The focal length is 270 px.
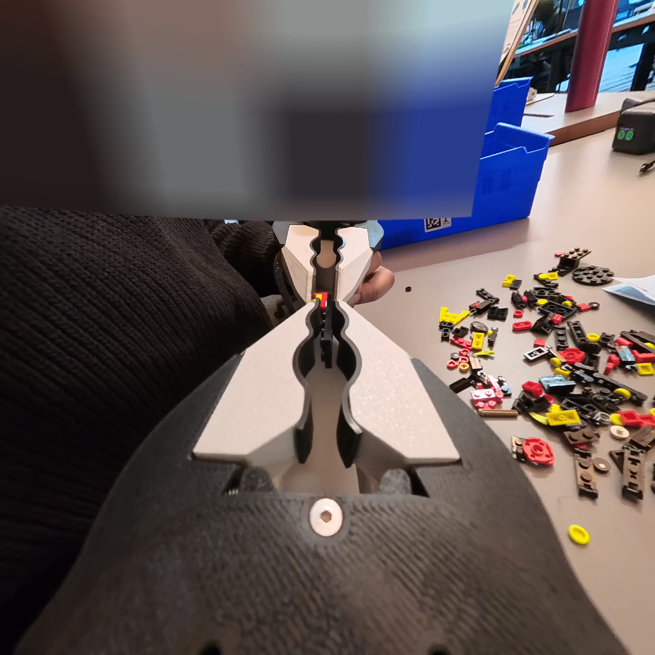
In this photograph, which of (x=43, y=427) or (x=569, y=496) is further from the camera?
(x=569, y=496)

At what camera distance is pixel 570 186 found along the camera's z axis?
0.454m

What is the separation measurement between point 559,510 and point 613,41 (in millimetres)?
3289

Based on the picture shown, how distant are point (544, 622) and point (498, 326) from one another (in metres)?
0.279

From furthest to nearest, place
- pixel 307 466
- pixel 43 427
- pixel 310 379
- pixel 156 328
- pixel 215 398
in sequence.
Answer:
pixel 310 379 → pixel 307 466 → pixel 156 328 → pixel 43 427 → pixel 215 398

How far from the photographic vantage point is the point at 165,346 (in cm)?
19.2

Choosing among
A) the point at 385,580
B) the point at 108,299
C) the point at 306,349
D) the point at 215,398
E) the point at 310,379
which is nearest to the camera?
the point at 385,580

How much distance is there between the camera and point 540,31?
333.5 centimetres

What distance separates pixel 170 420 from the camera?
0.072 m

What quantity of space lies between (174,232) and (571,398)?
0.342 meters

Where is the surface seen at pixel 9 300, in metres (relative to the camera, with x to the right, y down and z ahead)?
(-0.144, -0.012, 0.124)

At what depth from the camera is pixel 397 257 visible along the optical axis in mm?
450

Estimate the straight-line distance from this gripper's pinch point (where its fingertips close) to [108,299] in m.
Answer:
0.127

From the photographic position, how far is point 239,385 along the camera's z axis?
0.082m

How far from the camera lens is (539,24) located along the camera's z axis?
130.93 inches

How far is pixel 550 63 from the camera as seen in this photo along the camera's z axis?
3.122 m

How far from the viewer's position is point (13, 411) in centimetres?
12.1

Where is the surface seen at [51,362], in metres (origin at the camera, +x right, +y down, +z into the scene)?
(-0.134, 0.017, 0.133)

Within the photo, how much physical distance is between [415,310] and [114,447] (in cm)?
30.2

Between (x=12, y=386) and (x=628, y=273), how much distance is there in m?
0.474

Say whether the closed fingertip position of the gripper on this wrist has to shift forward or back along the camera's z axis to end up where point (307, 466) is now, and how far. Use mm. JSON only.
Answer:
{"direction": "forward", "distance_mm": 71}

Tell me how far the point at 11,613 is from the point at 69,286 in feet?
0.516

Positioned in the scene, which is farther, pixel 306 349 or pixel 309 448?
pixel 306 349

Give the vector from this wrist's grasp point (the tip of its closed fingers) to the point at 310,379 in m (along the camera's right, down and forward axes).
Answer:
(-0.018, 0.070, 0.145)

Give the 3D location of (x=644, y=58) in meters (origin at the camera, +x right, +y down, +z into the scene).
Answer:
(2.338, -1.985, 2.028)

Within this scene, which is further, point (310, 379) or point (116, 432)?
point (310, 379)

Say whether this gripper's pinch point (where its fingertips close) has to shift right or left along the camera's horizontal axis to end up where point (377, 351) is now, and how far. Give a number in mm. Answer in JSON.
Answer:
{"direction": "right", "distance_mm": 18}
